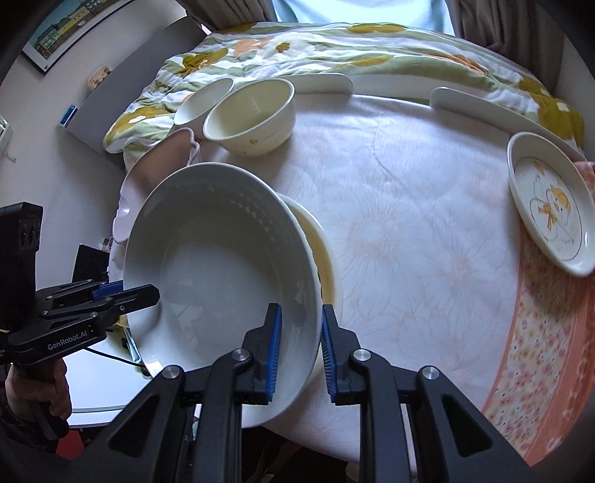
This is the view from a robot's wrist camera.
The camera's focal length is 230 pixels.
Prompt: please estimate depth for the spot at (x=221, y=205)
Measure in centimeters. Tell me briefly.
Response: 14.5 cm or so.

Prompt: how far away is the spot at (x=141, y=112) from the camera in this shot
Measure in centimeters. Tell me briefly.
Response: Around 67.7 cm.

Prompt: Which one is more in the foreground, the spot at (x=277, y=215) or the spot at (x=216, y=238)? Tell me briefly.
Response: Should be the spot at (x=277, y=215).

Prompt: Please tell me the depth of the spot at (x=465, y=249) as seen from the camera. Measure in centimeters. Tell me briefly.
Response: Roughly 15.7 cm.

